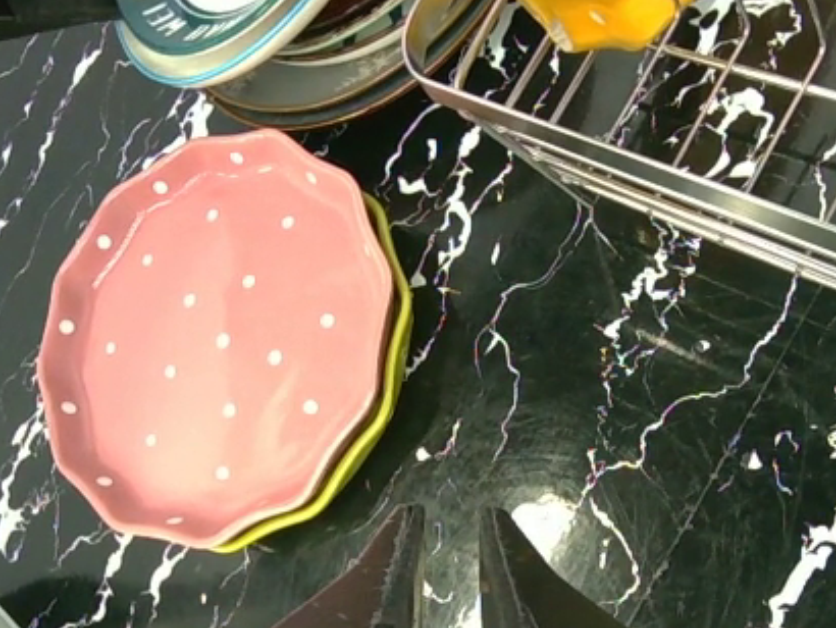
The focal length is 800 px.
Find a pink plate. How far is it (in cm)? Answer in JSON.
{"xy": [217, 331], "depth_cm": 38.1}
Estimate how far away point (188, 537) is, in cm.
35.1
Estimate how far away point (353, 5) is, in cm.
34.3
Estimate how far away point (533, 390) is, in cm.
33.5
